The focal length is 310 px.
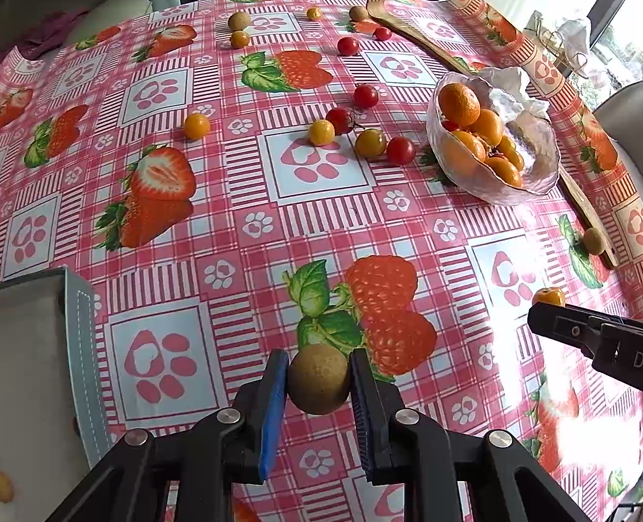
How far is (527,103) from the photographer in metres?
0.254

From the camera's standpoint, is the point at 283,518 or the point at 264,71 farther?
the point at 264,71

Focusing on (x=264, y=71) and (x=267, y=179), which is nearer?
(x=267, y=179)

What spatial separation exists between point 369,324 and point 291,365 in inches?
3.22

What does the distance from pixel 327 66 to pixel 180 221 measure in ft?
0.688

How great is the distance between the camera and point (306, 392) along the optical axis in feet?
0.328

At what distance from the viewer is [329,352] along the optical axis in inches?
4.29

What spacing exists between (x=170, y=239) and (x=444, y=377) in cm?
19.7

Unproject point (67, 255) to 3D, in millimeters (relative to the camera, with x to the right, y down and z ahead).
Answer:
(-189, -8, 172)

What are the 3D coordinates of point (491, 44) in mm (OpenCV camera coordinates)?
(263, -343, 337)

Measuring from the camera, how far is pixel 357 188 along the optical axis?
214 millimetres

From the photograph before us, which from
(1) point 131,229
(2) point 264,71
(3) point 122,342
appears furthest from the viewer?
(2) point 264,71

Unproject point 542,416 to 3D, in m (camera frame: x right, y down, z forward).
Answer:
(0.168, 0.114, 0.166)

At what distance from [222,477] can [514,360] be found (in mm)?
207

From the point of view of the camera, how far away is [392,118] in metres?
0.246

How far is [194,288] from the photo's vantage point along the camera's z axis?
0.176 m

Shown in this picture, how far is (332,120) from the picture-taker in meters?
0.217

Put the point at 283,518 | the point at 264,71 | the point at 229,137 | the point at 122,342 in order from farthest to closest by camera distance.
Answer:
the point at 264,71 > the point at 229,137 > the point at 122,342 > the point at 283,518

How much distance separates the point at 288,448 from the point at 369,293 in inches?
4.12

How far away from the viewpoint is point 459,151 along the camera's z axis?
18.3 cm

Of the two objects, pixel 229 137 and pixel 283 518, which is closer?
pixel 283 518

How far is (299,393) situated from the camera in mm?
101

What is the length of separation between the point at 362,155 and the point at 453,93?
0.090 m
